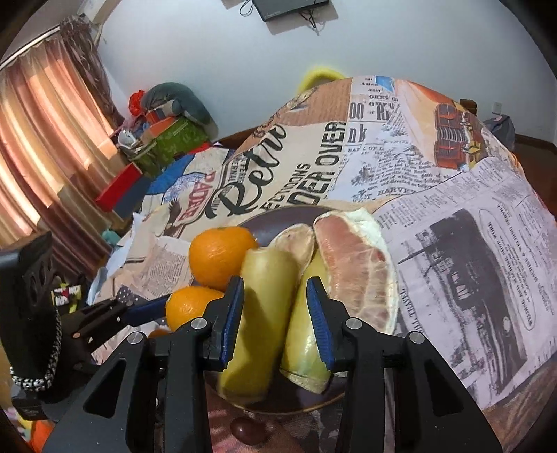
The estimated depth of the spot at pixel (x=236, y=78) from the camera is 116.8 cm.
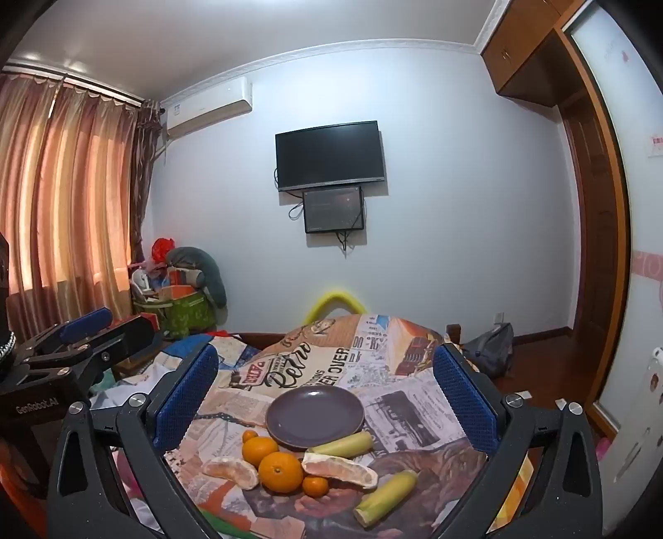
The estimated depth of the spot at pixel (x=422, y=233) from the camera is 161.9 cm.
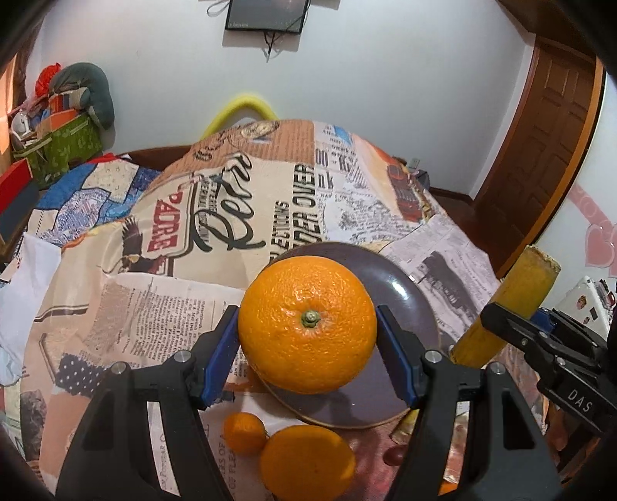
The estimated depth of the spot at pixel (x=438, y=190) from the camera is 186.6 cm.
